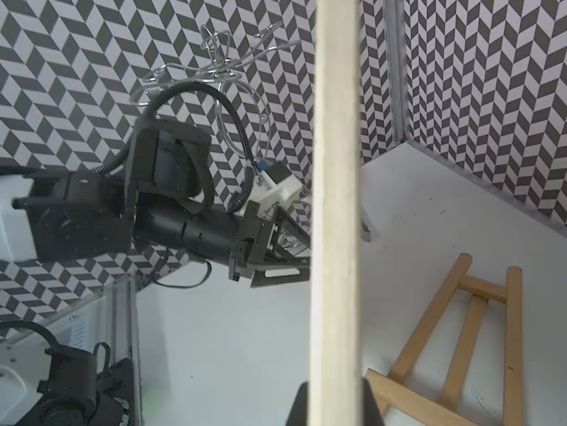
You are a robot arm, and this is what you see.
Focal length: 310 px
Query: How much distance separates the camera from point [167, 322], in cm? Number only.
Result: 59.3
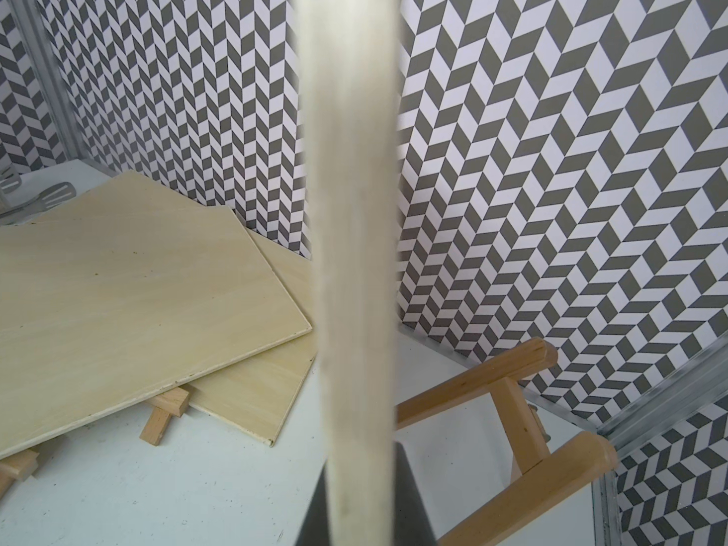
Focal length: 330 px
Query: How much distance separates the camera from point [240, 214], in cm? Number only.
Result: 63.4
